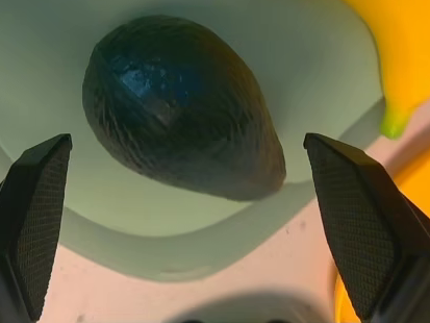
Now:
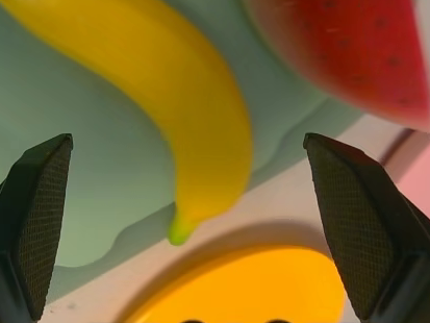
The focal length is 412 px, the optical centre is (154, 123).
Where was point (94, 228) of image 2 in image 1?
hidden
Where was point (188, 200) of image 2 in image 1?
[399, 89]
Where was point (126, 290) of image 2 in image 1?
hidden
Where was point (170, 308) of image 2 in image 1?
hidden
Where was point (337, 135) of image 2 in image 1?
out of view
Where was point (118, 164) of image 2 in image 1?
[325, 70]
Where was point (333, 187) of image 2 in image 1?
on the gripper
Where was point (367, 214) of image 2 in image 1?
on the gripper
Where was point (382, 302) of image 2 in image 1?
on the gripper
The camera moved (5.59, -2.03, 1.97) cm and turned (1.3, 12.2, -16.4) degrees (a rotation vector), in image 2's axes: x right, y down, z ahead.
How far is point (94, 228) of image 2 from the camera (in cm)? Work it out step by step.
Same point in image 1: hidden, so can't triangulate
Estimated depth ≈ 18.9 cm
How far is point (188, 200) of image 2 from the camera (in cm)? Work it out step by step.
Same point in image 1: (399, 89)
Lens distortion: small
Without the rotation = (399, 89) rotated by (-1.3, -12.2, 16.4) degrees = (292, 153)
Parallax in x = 292 - 188 = 104 px
Pixels from centre = 292 - 154 = 138 px
Depth = (focal length × move right - pixels from centre × move ahead) / parallax = (412 × 5.59 - 138 × 1.97) / 104 = (2303.08 - 271.86) / 104 = 2031.22 / 104 = 19.5 cm
